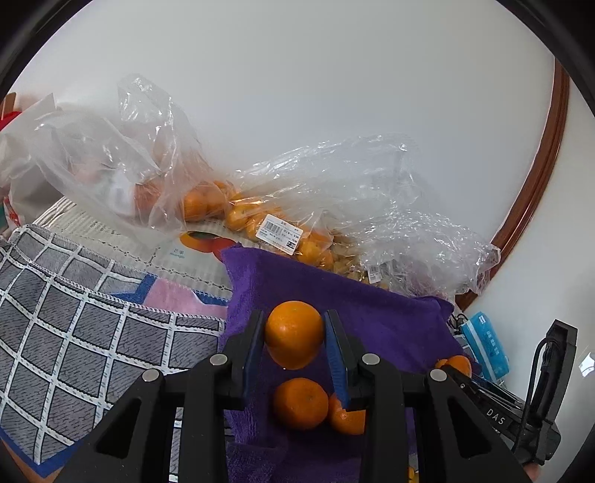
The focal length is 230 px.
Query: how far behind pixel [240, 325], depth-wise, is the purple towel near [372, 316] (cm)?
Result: Just about 13 cm.
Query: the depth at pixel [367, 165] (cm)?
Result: It's roughly 30 cm from the lens.
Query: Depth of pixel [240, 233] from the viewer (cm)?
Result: It's roughly 31 cm from the lens.
